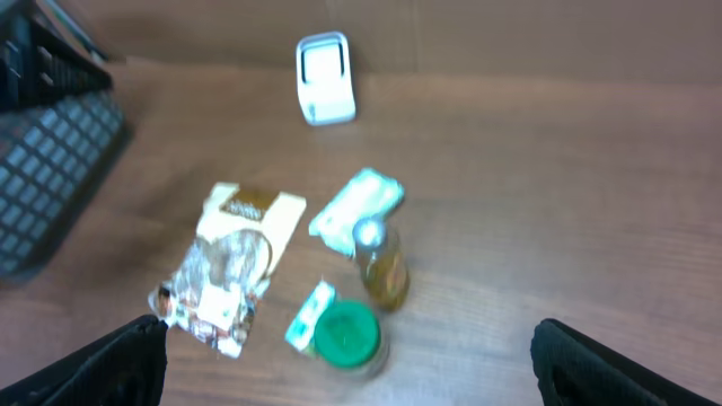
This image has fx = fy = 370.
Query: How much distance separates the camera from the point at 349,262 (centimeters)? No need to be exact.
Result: 49 cm
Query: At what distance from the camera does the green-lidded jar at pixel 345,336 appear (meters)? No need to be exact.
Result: 0.36 m
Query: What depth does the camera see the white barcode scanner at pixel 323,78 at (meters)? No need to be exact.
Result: 0.59 m
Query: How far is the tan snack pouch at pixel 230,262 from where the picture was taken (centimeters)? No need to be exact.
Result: 50 cm
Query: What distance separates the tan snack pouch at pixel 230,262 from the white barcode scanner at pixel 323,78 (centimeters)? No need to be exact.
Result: 32 cm
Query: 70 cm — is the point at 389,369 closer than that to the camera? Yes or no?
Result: yes
